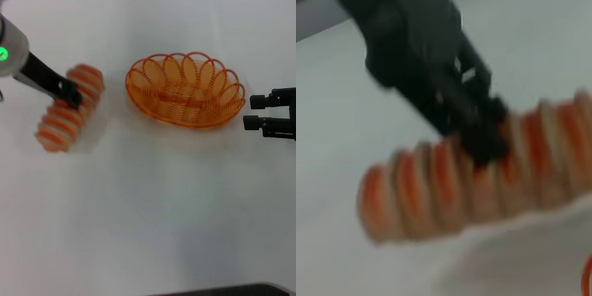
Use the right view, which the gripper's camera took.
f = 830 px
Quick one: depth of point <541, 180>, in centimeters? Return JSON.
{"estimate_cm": 40.5}
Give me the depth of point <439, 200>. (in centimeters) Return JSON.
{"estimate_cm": 40.6}
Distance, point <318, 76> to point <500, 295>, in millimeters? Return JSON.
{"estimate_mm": 438}
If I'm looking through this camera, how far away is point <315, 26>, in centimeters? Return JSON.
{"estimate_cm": 96.3}
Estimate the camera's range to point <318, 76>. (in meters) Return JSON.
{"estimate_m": 0.816}
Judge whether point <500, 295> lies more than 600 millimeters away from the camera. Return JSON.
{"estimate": false}
